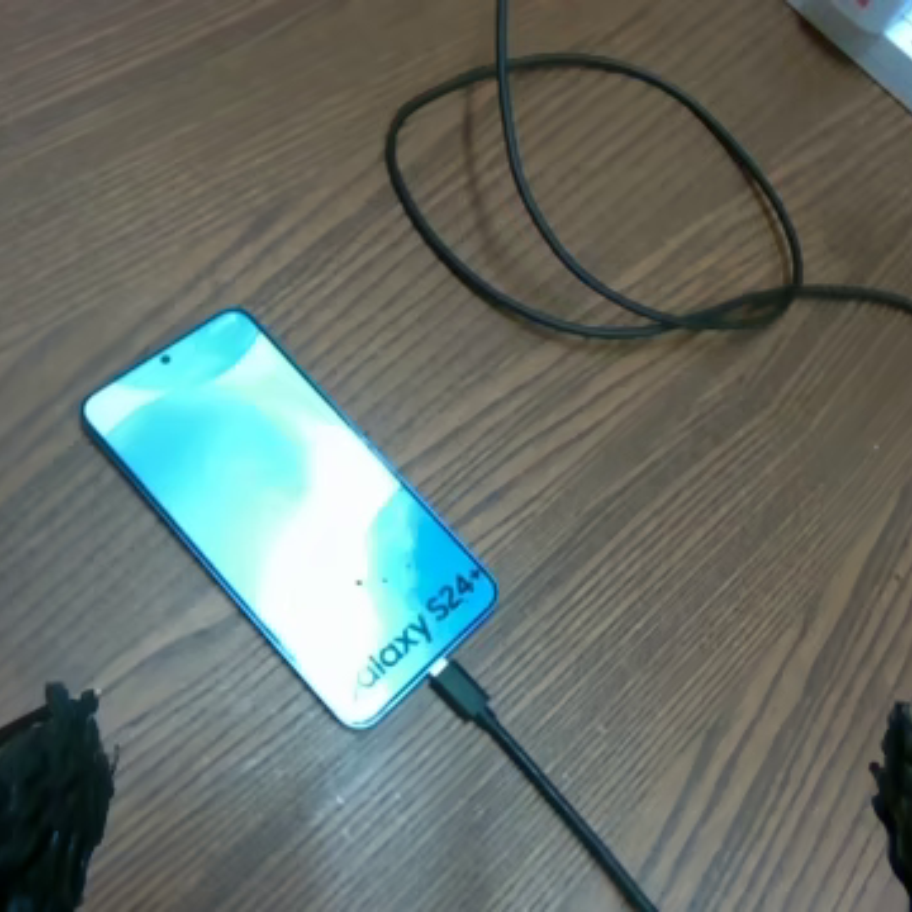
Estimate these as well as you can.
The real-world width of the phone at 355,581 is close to 2.9 inches.
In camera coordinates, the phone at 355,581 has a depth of 11.8 inches.
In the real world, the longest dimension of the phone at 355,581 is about 6.2 inches.
